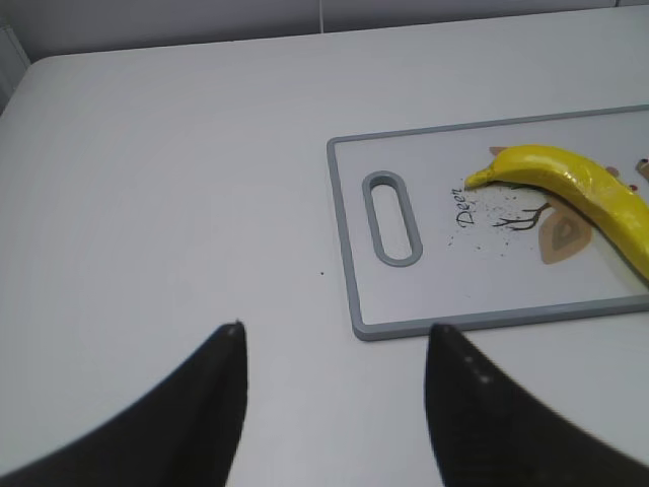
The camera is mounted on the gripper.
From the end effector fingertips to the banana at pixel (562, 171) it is 37.2 cm.
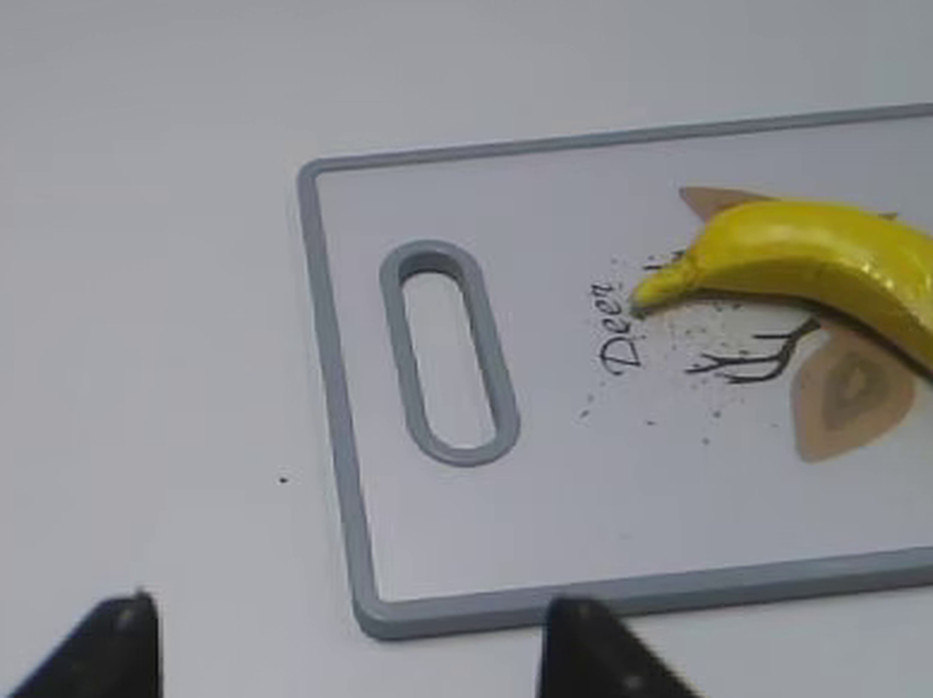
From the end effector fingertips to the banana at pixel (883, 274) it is 36.6 cm.
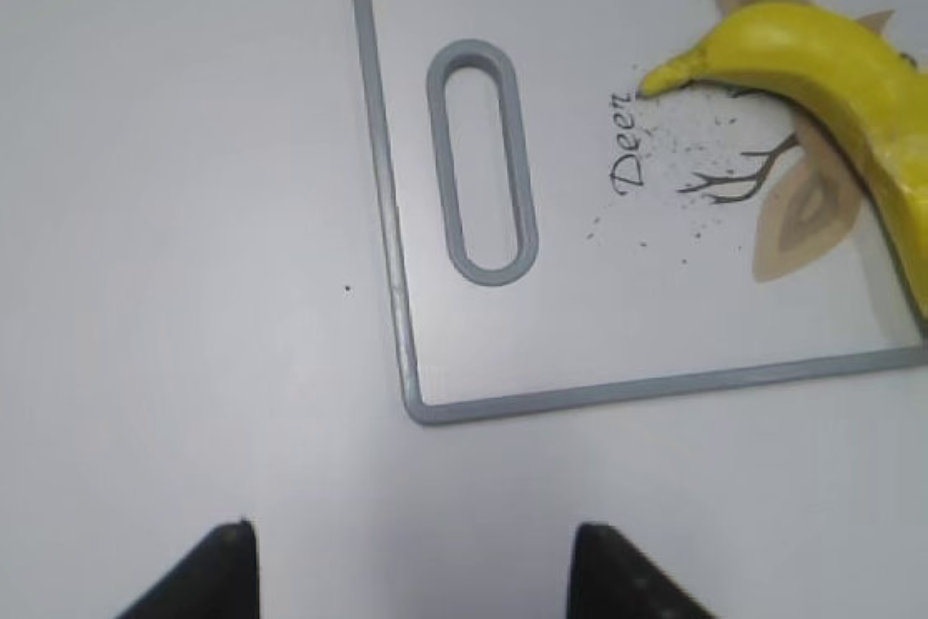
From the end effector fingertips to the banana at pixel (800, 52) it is 31.4 cm.
